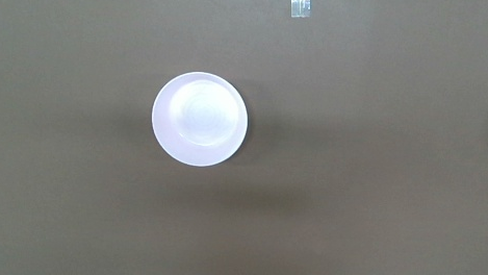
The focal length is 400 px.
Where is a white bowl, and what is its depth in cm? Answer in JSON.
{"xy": [198, 114], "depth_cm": 54.9}
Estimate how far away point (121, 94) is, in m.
0.540
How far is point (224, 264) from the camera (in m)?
0.618
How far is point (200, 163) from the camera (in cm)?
54.3
